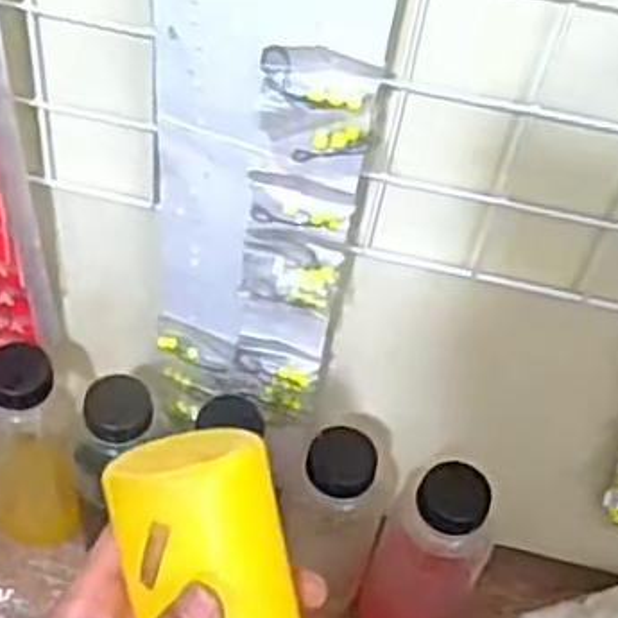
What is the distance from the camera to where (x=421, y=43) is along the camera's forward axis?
479 millimetres

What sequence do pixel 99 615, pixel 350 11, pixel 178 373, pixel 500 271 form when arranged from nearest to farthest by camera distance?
pixel 99 615
pixel 350 11
pixel 500 271
pixel 178 373

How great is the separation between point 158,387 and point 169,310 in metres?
0.089

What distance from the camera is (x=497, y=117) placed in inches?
19.86

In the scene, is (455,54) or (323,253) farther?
(323,253)

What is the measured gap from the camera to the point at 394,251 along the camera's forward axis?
0.583m

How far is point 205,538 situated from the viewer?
0.380 metres

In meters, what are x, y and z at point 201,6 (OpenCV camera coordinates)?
(-0.045, -0.126, 0.453)

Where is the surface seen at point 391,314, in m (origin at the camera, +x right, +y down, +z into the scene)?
(0.051, 0.004, 0.683)

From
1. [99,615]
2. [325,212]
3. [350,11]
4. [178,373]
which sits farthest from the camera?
[178,373]

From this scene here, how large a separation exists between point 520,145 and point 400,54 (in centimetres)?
7.4

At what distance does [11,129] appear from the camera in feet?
1.738

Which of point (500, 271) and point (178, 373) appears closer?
point (500, 271)

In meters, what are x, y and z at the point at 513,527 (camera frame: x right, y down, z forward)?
(0.134, 0.145, 0.723)

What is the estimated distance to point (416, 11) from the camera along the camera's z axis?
0.467 m

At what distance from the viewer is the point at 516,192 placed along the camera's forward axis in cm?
53.5

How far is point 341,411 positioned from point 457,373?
0.263 ft

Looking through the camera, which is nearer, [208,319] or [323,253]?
[323,253]

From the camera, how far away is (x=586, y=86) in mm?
485

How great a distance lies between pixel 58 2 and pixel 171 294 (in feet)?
0.625

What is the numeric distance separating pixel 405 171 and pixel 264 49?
0.109 m

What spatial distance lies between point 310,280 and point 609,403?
0.235 meters

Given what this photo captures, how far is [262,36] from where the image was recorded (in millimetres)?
455
